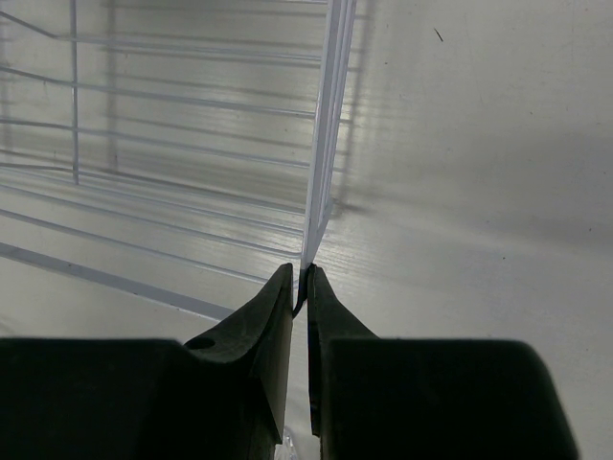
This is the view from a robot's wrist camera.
- How far across, left or right, is the dish rack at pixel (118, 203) from the jaws? (Unit: m)
- Left 0.154 meters.
- With 0.054 meters more along my pointing direction, would I still be short of the dish rack? Answer yes or no.
- Yes.
